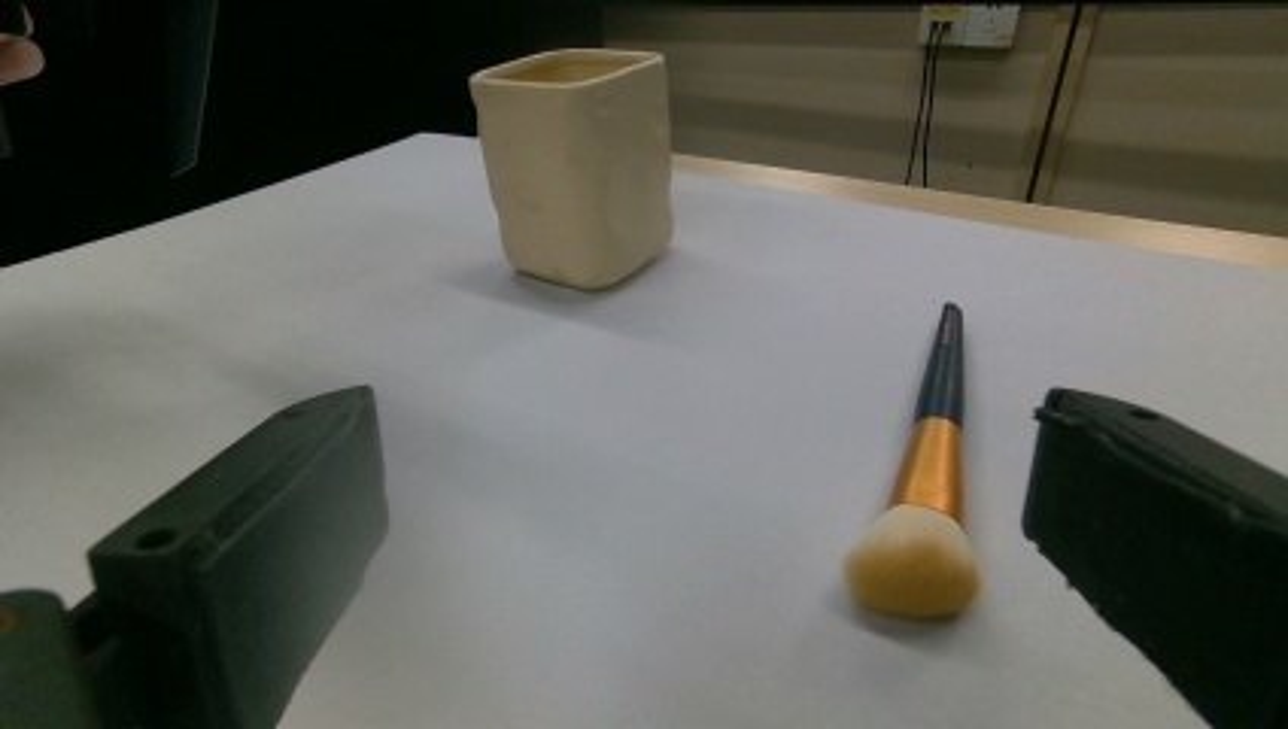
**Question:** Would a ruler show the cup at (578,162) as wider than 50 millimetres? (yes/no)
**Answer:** Yes

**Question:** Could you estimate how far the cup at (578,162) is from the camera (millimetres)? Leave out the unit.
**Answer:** 314

